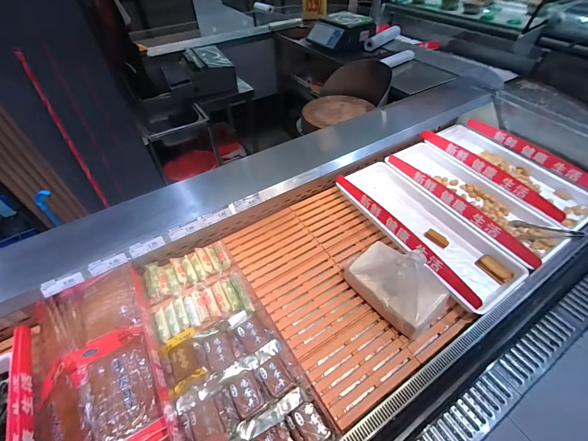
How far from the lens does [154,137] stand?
1675mm

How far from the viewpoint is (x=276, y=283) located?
1.10 m

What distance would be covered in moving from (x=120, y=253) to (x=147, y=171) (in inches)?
37.43

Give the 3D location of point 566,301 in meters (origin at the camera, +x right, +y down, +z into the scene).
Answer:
(1.641, 0.490, 1.701)

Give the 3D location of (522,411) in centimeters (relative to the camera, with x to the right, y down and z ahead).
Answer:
(104.0, 87.1, 128.5)

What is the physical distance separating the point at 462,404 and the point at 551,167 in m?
1.23

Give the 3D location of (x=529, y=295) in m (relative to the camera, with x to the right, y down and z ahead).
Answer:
(0.846, 0.271, 1.014)

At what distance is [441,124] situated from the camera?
1.63 m

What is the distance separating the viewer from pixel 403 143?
1.58 metres

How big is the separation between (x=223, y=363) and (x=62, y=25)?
4.962 feet

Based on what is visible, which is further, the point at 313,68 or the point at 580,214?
the point at 313,68

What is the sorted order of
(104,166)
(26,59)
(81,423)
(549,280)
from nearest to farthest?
1. (81,423)
2. (549,280)
3. (26,59)
4. (104,166)

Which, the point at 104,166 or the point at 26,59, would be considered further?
the point at 104,166

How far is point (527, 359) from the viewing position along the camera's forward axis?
1502 mm

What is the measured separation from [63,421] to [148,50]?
91.33 inches

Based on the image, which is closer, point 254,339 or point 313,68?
point 254,339

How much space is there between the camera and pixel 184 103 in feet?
6.43

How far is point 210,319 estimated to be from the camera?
982 mm

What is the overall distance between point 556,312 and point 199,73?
8.847 feet

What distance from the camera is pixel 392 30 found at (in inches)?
82.40

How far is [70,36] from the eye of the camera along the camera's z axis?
4.039ft

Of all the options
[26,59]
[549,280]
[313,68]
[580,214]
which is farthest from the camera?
[313,68]

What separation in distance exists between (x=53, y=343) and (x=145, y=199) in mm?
515
